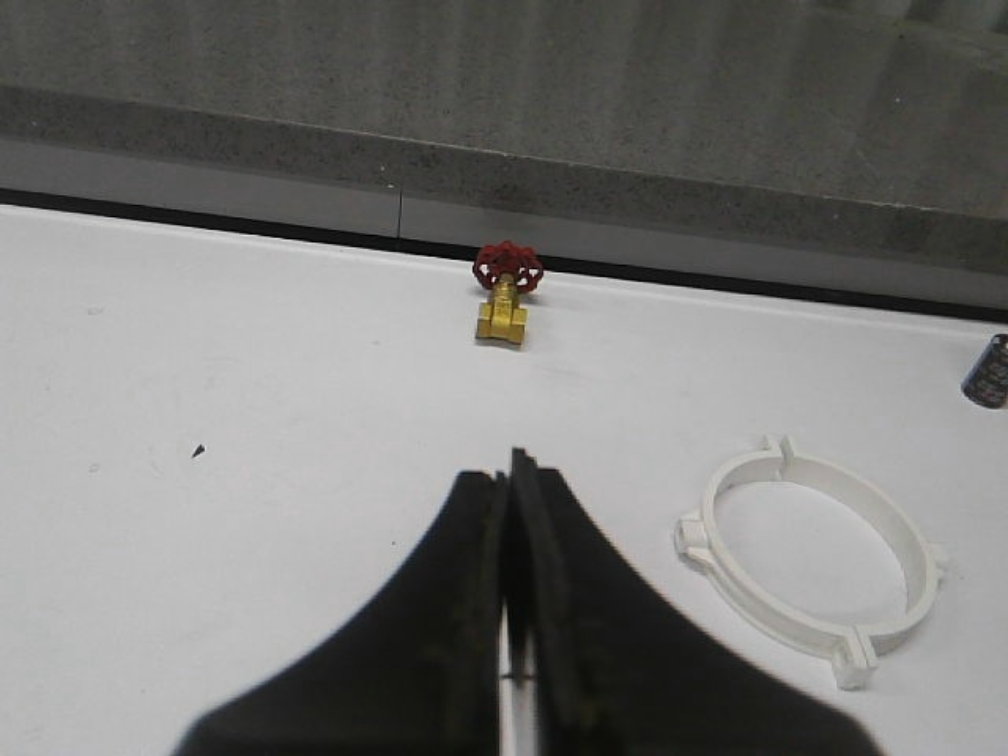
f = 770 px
If I put my fingers on the left side of the brass valve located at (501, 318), from the camera's view, are they between the brass valve and the small black cylinder located at (985, 385)?
No
On which side should I place a label so it stays clear of the small black cylinder located at (985, 385), left or right?
Left
